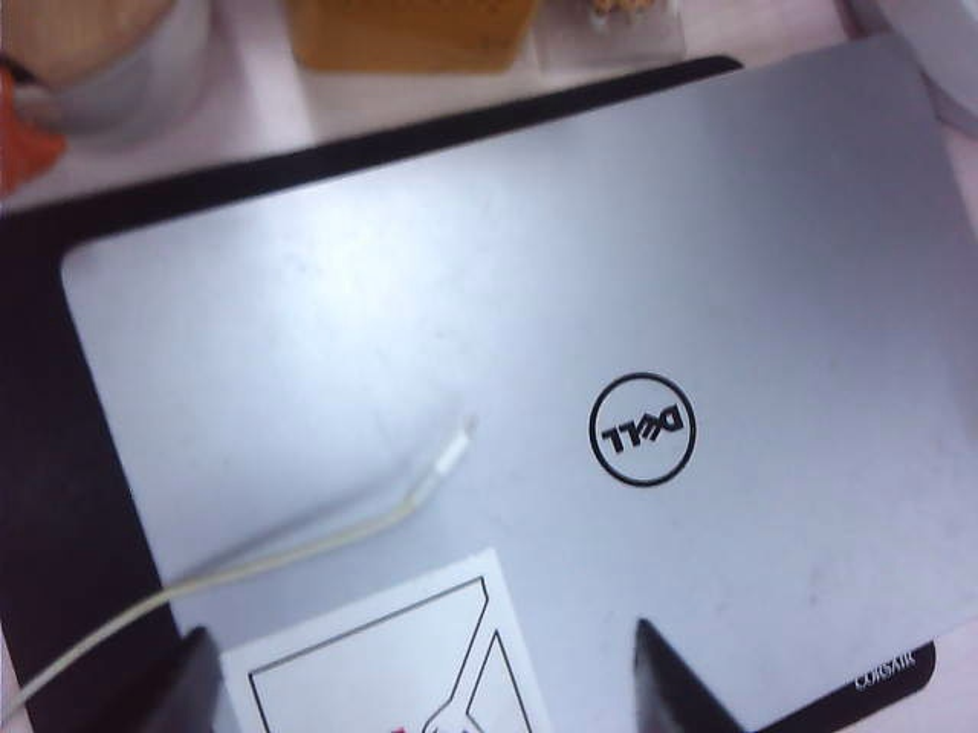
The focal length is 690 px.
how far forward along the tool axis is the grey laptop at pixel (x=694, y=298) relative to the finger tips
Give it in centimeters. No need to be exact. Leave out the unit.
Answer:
18
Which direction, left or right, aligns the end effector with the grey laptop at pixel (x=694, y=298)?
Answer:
right
